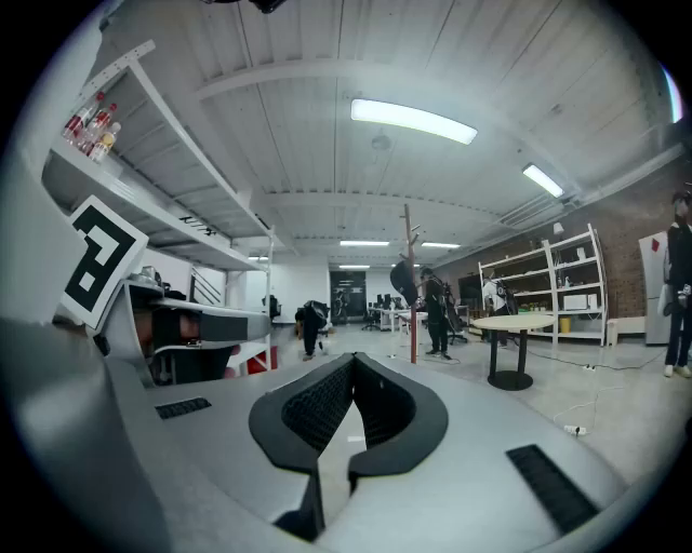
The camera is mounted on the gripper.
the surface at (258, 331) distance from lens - 0.13 meters.
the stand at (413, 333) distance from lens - 0.90 meters.
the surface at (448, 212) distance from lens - 2.72 meters.
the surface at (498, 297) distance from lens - 2.31 meters.
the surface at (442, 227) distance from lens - 3.59 meters.
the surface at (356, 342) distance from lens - 3.80 meters.
